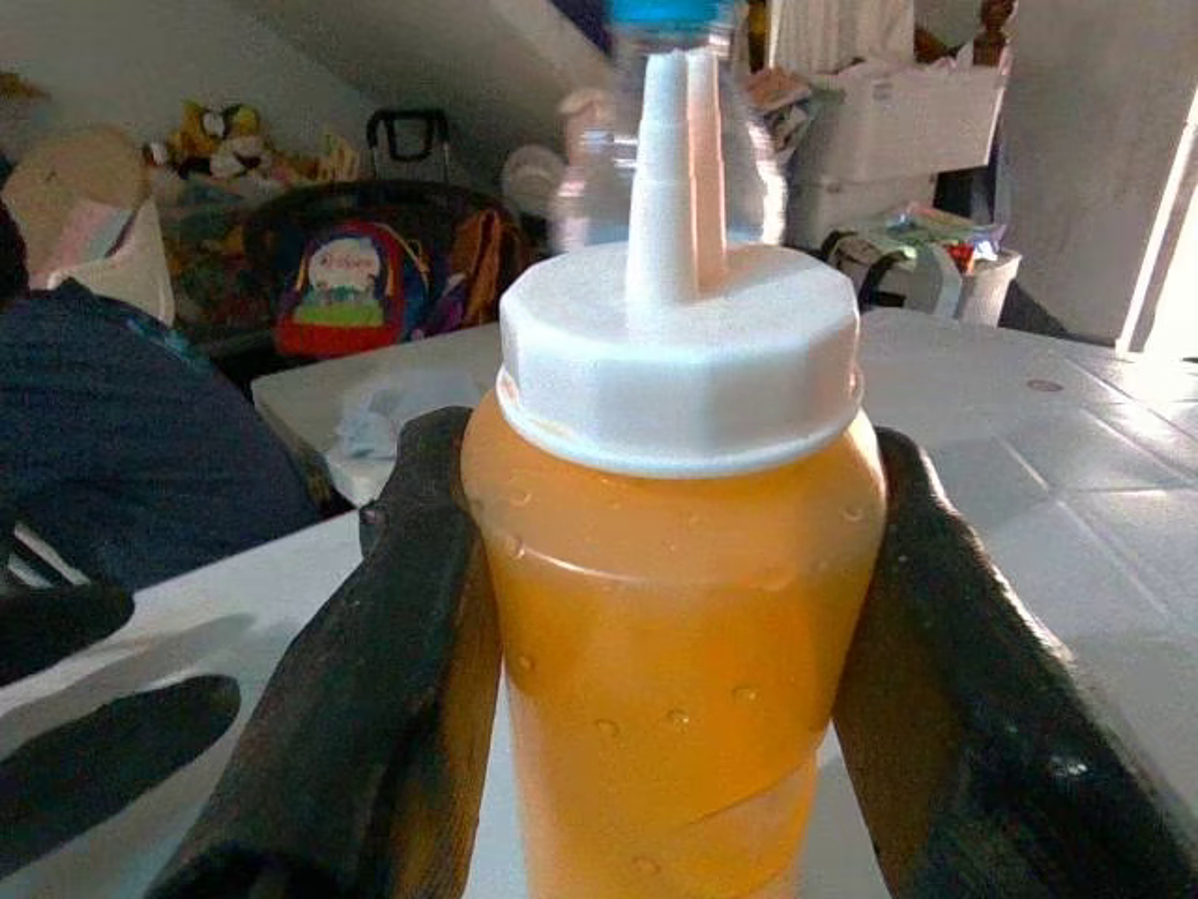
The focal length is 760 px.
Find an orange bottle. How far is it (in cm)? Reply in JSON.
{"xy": [671, 472], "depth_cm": 6.2}
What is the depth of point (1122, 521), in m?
0.324
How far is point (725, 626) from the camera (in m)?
0.065
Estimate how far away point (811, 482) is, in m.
0.067
